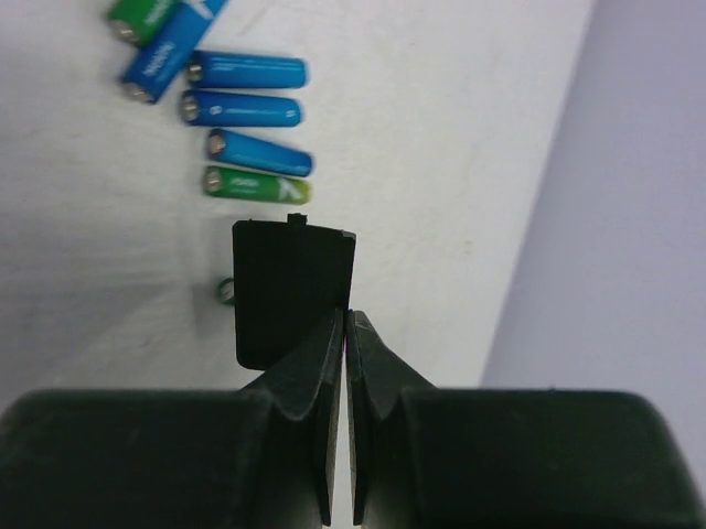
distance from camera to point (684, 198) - 45.2cm
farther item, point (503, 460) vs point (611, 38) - Point (611, 38)
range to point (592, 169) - 49.9cm
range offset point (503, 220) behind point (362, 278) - 19.8cm
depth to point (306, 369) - 8.9cm
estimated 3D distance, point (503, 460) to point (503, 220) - 43.6cm
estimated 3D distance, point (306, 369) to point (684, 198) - 51.9cm
